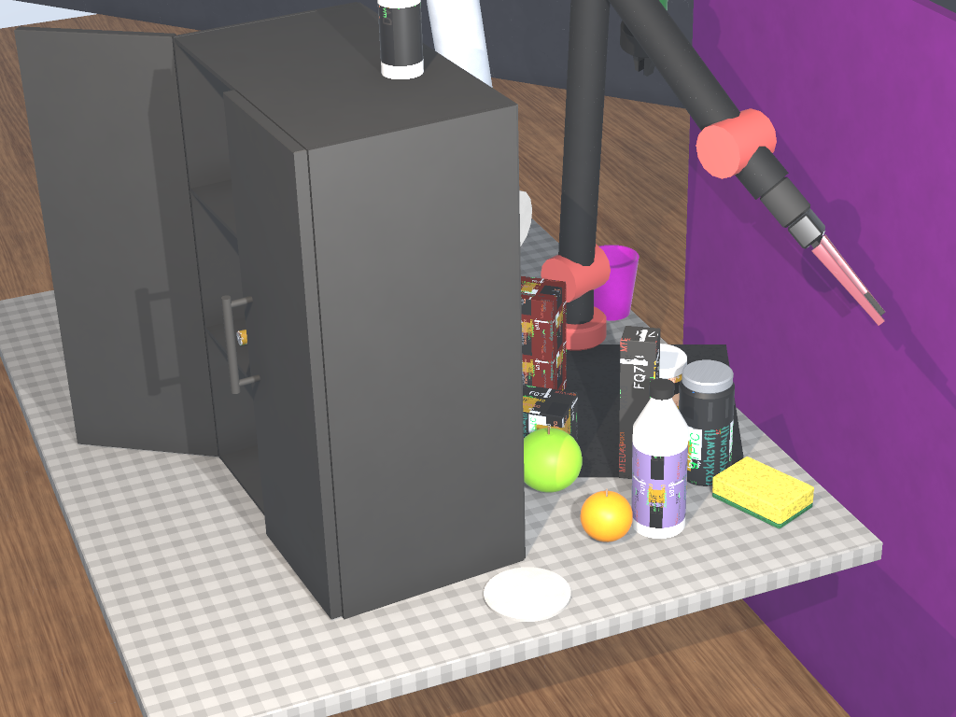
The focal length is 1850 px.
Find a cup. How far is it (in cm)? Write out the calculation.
Pixel: (617, 283)
Edges: (610, 320), (620, 246)
Size in pixels = sqrt((620 - 610)^2 + (320 - 246)^2) = 75 px
Physical size ≈ 11.5 cm
Depth = focal length * physical size / size in pixels = 1850 * 11.5 / 75 = 283.7 cm
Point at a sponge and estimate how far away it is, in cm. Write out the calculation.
Pixel: (763, 492)
Edges: (720, 472), (804, 511)
Size in pixels = sqrt((804 - 720)^2 + (511 - 472)^2) = 93 px
Physical size ≈ 11.5 cm
Depth = focal length * physical size / size in pixels = 1850 * 11.5 / 93 = 228.8 cm
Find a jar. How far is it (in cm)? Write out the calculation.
Pixel: (708, 418)
Edges: (706, 360), (706, 485)
Size in pixels = 485 - 360 = 125 px
Physical size ≈ 16.1 cm
Depth = focal length * physical size / size in pixels = 1850 * 16.1 / 125 = 238.3 cm
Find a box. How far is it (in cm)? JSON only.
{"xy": [635, 385], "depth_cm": 231.5}
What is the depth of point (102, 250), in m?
2.339
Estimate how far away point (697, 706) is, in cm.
318.9
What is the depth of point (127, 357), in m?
2.409
